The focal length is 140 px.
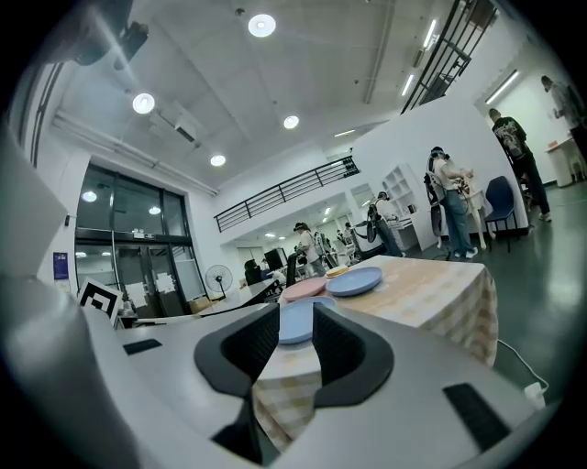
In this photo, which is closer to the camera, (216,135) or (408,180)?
(408,180)

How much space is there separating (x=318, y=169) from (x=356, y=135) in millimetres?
3460

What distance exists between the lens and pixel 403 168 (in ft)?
7.839

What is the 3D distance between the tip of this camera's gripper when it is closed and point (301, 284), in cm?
74.0

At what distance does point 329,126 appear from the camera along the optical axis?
192.50 inches

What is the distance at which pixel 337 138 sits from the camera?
594.1 centimetres

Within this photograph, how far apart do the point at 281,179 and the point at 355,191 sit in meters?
2.916

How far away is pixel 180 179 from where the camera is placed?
3983 mm

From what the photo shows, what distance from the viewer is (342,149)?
6384 mm

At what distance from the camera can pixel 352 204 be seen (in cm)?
454.4

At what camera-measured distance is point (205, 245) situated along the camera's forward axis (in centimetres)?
451.2

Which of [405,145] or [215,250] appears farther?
[215,250]

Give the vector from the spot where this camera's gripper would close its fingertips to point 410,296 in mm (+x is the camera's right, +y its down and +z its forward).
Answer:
(332, 116, 199)

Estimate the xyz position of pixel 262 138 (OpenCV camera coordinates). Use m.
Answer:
(-1.351, -4.145, 5.088)

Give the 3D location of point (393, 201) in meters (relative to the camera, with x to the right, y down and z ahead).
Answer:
(2.561, -0.926, 3.121)

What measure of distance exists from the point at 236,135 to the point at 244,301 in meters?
5.672

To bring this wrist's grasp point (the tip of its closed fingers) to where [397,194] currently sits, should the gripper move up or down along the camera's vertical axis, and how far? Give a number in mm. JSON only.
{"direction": "up", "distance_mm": 1107}

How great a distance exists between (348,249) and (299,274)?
162.4 centimetres

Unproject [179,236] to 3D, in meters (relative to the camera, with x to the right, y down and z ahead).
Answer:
(-3.741, 0.010, 3.744)

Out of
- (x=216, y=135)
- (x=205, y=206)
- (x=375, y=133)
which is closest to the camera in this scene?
(x=375, y=133)

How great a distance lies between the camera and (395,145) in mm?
2396

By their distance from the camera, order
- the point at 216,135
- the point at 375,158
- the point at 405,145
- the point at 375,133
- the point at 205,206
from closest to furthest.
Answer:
the point at 405,145, the point at 375,133, the point at 375,158, the point at 216,135, the point at 205,206

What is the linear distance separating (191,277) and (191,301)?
95.6 centimetres

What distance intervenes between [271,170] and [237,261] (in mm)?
4188

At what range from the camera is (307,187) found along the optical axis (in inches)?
191.99

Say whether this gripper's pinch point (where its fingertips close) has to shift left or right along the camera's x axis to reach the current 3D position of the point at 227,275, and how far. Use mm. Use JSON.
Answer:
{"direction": "left", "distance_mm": 1860}
